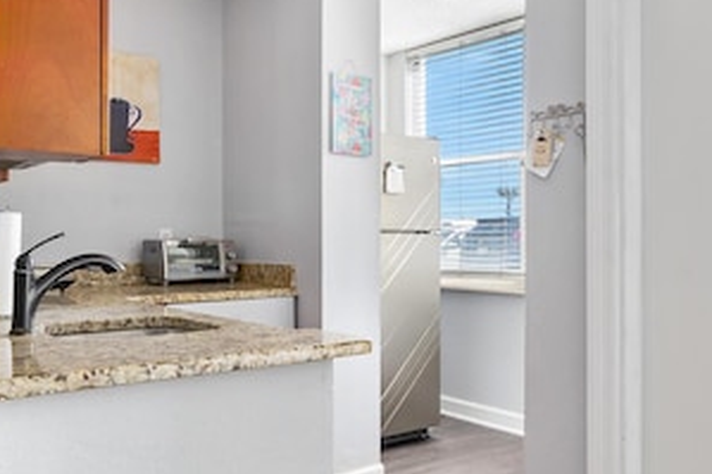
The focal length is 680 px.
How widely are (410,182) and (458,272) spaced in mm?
1002

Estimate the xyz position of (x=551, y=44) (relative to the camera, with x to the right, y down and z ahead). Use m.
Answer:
(0.64, -0.65, 2.35)

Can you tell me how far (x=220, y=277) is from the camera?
3.37 m

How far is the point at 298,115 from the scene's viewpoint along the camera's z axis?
10.7 ft

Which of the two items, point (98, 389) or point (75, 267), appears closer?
point (98, 389)

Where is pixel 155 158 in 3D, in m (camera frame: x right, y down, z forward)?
(-1.07, -0.42, 3.46)

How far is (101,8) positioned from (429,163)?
263cm

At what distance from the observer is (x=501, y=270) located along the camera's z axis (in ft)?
15.2

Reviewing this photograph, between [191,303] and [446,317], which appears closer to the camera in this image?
[191,303]

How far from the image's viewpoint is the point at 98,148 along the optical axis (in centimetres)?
191

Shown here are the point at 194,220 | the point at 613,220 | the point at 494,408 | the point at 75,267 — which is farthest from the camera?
the point at 494,408

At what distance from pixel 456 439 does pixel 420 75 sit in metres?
2.61

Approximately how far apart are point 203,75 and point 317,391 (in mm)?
2570

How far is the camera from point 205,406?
138 cm

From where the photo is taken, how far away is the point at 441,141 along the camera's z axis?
4.87 m

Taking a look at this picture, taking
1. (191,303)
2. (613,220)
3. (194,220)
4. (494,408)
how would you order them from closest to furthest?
(613,220)
(191,303)
(194,220)
(494,408)

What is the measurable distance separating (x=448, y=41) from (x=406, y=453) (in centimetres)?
280

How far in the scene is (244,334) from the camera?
5.37 ft

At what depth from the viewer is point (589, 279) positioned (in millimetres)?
2196

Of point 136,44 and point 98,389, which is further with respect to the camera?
point 136,44

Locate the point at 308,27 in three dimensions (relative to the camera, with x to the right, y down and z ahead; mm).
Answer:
(-243, -1003, 3209)

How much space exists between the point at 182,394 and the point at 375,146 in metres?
2.21

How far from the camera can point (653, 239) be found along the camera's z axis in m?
2.18
